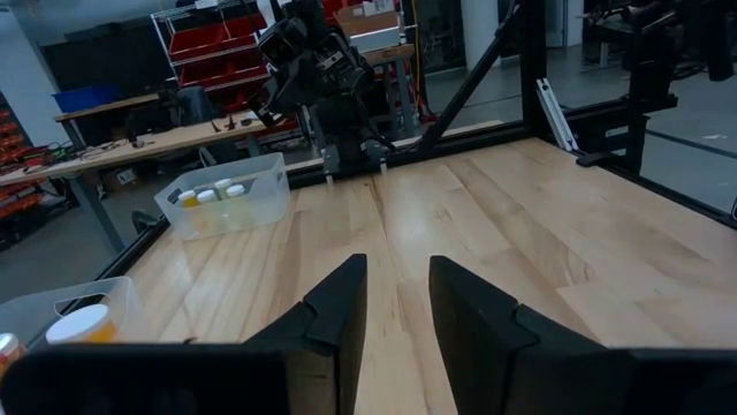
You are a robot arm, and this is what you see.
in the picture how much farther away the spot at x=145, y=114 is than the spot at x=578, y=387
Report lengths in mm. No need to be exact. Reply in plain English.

The spot at x=145, y=114 is farther by 2716 millimetres.

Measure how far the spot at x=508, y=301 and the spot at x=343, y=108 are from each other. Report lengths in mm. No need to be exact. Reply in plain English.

637 millimetres or so.

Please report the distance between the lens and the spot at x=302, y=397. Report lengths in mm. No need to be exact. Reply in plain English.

Somewhere near 39 millimetres.

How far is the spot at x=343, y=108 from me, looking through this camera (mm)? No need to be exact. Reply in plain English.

Approximately 675 millimetres.

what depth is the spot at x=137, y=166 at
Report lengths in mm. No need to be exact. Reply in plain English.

3656 millimetres from the camera.

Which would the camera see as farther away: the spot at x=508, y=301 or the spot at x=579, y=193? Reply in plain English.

Looks like the spot at x=579, y=193.

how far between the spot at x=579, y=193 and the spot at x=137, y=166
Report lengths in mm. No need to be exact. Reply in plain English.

About 4109 millimetres.

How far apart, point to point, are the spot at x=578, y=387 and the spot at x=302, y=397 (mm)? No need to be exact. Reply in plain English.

Best guess: 33 millimetres.

